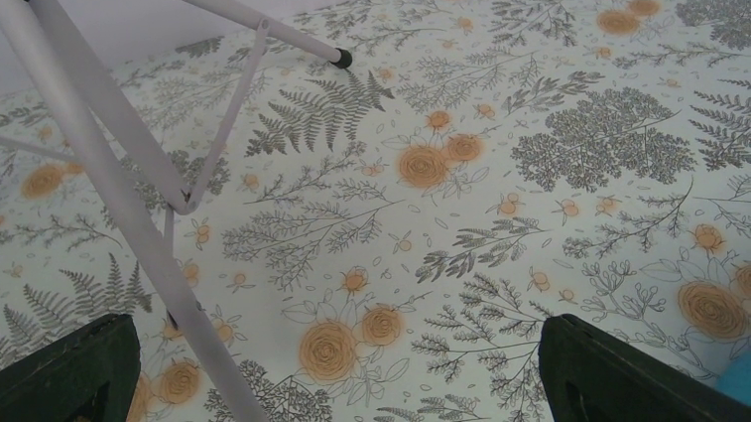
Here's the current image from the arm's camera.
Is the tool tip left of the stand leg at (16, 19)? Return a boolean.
false
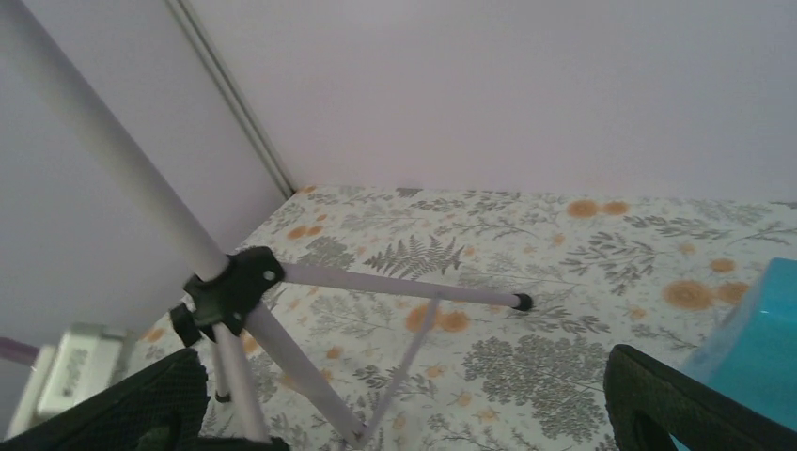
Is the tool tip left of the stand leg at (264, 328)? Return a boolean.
false
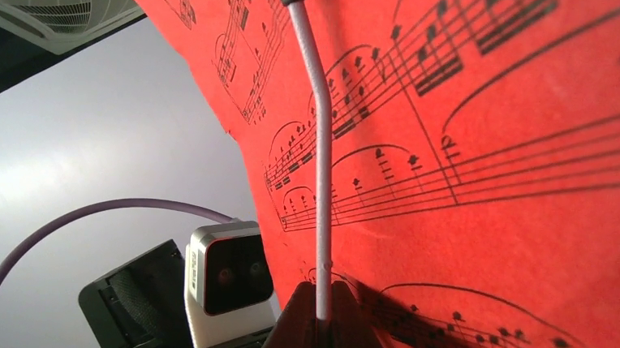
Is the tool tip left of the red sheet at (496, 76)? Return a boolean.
true
